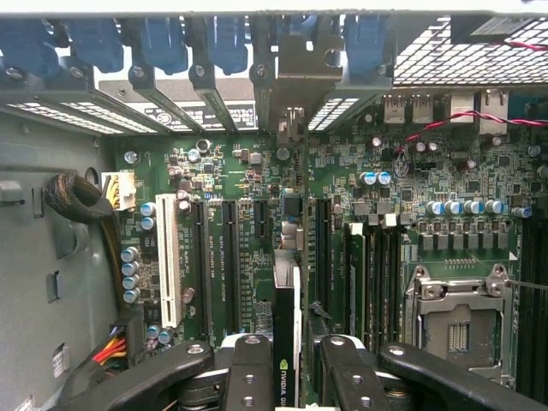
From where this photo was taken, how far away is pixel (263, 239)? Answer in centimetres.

22.7 centimetres

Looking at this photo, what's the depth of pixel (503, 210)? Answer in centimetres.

22.9 centimetres

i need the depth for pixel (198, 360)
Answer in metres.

0.091 metres

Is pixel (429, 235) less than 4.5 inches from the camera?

no

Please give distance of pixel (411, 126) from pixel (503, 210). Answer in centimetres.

8.8 centimetres

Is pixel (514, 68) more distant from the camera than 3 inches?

yes

